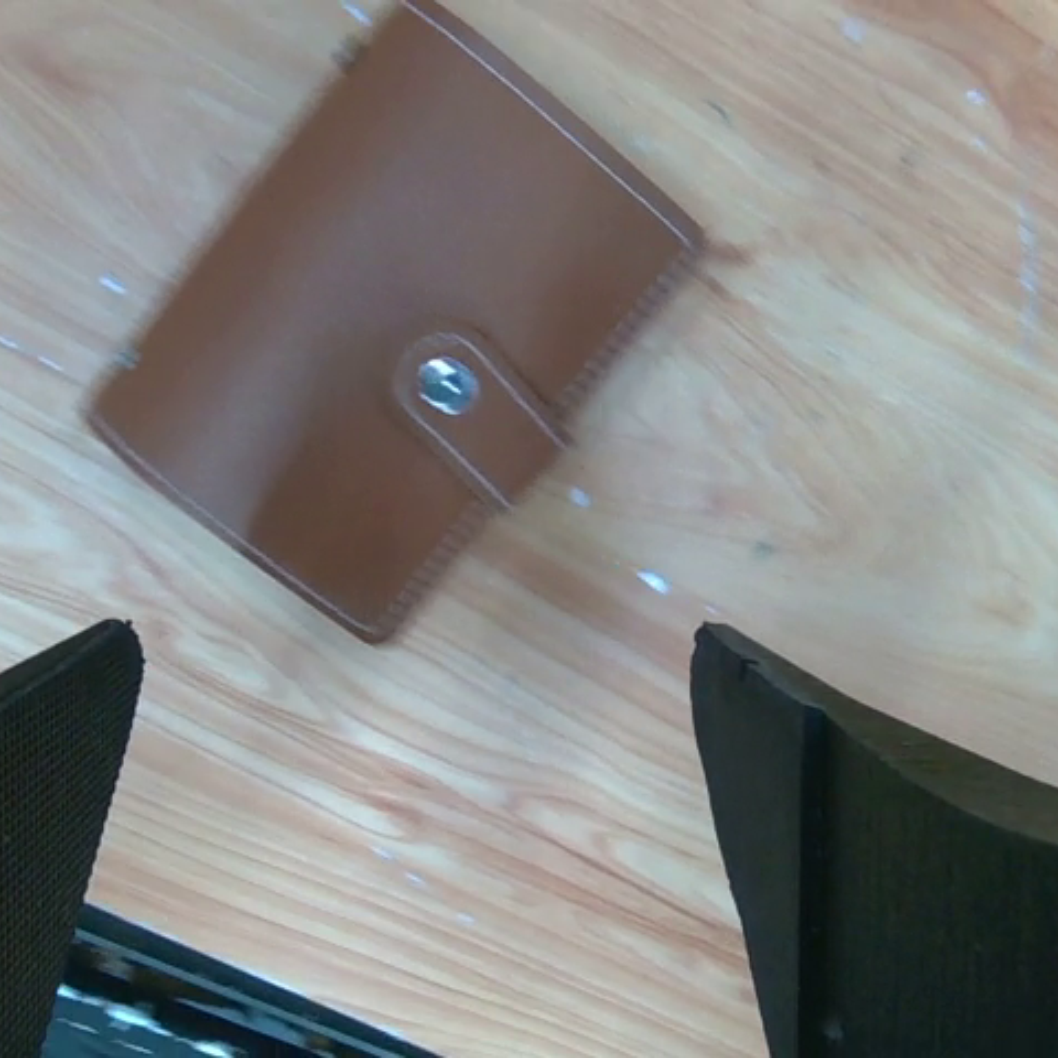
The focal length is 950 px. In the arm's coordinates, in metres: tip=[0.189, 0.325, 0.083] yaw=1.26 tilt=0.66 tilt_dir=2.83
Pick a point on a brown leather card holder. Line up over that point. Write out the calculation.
Brown leather card holder: at (444, 258)
Where the gripper would land: (422, 582)
Gap right in the picture ≈ 0.004 m
Gap up in the picture ≈ 0.062 m
Picture right, in the arm's axes = (cos(yaw), sin(yaw)) = (cos(1.26), sin(1.26)) = (0.306, 0.952)
Picture up, in the arm's axes = (-sin(yaw), cos(yaw)) = (-0.952, 0.306)
Move = gap right × picture right + gap up × picture up = 0.004 × (0.306, 0.952) + 0.062 × (-0.952, 0.306) = (-0.058, 0.023) m
Goal = tip + move = (0.189, 0.325) + (-0.058, 0.023) = (0.131, 0.348) m
Distance to move = √((-0.058)² + 0.023²) = 0.062 m
Lined up before the move (within 0.02 m)? 0.062 ≥ 0.02, so no
